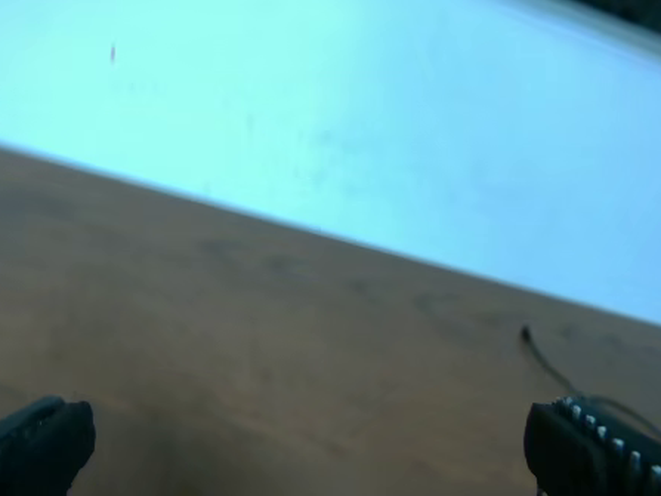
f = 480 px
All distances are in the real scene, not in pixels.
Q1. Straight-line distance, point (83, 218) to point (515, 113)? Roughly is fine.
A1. 0.55 m

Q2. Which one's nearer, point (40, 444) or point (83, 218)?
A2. Point (40, 444)

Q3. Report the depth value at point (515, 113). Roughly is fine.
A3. 0.62 m

